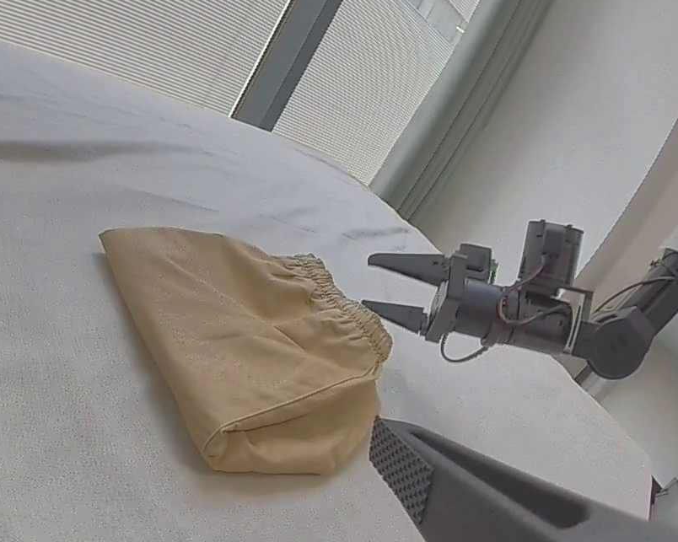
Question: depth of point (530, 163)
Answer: approx. 202 cm

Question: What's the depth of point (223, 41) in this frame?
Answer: approx. 128 cm

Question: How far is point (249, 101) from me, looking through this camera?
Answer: approx. 145 cm

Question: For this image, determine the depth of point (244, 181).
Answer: approx. 81 cm

